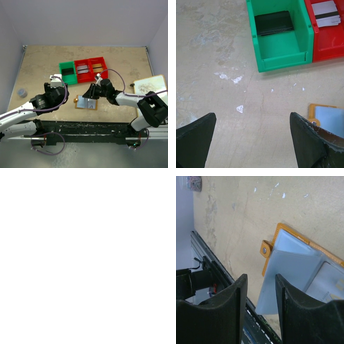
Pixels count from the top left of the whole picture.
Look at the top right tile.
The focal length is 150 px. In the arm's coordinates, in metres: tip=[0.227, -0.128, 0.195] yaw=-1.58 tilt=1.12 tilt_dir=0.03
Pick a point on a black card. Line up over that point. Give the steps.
Black card: at (273, 22)
Going straight down, the gripper lands at: (260, 126)
Error right in the picture ≈ 0.034 m
Error up in the picture ≈ 0.261 m
Picture right, in the arm's axes = (cos(yaw), sin(yaw)) = (cos(-1.58), sin(-1.58)) = (-0.009, -1.000)
Picture up, in the arm's axes = (-sin(yaw), cos(yaw)) = (1.000, -0.009)
Move = error right × picture right + error up × picture up = 0.034 × (-0.009, -1.000) + 0.261 × (1.000, -0.009) = (0.261, -0.036) m
New position = tip + move = (0.227, -0.128) + (0.261, -0.036) = (0.488, -0.164) m
Length of the move = √(0.261² + (-0.036)²) = 0.263 m
Already lined up (within 0.02 m)? 0.263 ≥ 0.02, so no
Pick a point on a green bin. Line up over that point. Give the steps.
Green bin: at (282, 60)
Going straight down, the gripper lands at: (260, 126)
Error right in the picture ≈ 0.050 m
Error up in the picture ≈ 0.135 m
Picture right, in the arm's axes = (cos(yaw), sin(yaw)) = (cos(-1.58), sin(-1.58)) = (-0.009, -1.000)
Picture up, in the arm's axes = (-sin(yaw), cos(yaw)) = (1.000, -0.009)
Move = error right × picture right + error up × picture up = 0.050 × (-0.009, -1.000) + 0.135 × (1.000, -0.009) = (0.135, -0.051) m
New position = tip + move = (0.227, -0.128) + (0.135, -0.051) = (0.362, -0.179) m
Length of the move = √(0.135² + (-0.051)²) = 0.144 m
Already lined up (within 0.02 m)? 0.144 ≥ 0.02, so no
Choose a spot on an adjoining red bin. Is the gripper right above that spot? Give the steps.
Adjoining red bin: at (341, 48)
Going straight down, the gripper lands at: (260, 126)
Error right in the picture ≈ 0.176 m
Error up in the picture ≈ 0.159 m
Picture right, in the arm's axes = (cos(yaw), sin(yaw)) = (cos(-1.58), sin(-1.58)) = (-0.009, -1.000)
Picture up, in the arm's axes = (-sin(yaw), cos(yaw)) = (1.000, -0.009)
Move = error right × picture right + error up × picture up = 0.176 × (-0.009, -1.000) + 0.159 × (1.000, -0.009) = (0.157, -0.177) m
New position = tip + move = (0.227, -0.128) + (0.157, -0.177) = (0.384, -0.305) m
Length of the move = √(0.157² + (-0.177)²) = 0.237 m
Lined up (within 0.02 m)? 0.237 ≥ 0.02, so no
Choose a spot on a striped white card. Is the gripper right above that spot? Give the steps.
Striped white card: at (326, 17)
Going straight down, the gripper lands at: (260, 126)
Error right in the picture ≈ 0.167 m
Error up in the picture ≈ 0.269 m
Picture right, in the arm's axes = (cos(yaw), sin(yaw)) = (cos(-1.58), sin(-1.58)) = (-0.009, -1.000)
Picture up, in the arm's axes = (-sin(yaw), cos(yaw)) = (1.000, -0.009)
Move = error right × picture right + error up × picture up = 0.167 × (-0.009, -1.000) + 0.269 × (1.000, -0.009) = (0.267, -0.169) m
New position = tip + move = (0.227, -0.128) + (0.267, -0.169) = (0.494, -0.297) m
Length of the move = √(0.267² + (-0.169)²) = 0.316 m
Lined up (within 0.02 m)? 0.316 ≥ 0.02, so no
